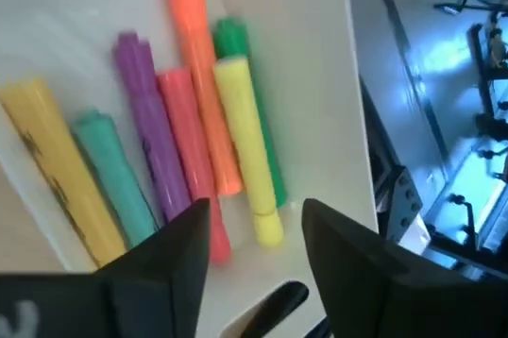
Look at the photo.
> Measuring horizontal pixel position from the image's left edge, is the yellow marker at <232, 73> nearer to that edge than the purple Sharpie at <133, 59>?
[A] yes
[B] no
[B]
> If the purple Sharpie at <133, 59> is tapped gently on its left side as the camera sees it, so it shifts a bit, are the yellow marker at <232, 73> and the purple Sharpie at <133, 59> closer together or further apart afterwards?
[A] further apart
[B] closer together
[B]
